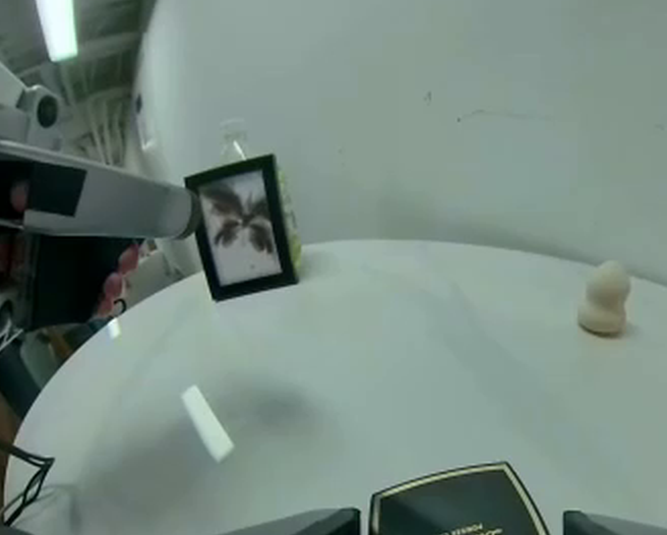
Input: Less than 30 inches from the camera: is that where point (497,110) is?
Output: yes
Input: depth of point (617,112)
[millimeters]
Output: 253 millimeters
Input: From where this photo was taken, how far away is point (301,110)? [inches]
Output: 30.9 inches
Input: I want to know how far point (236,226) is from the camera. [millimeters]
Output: 416 millimeters
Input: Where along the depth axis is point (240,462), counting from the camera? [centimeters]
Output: 17.4 centimeters
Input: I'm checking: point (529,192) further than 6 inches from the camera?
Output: yes
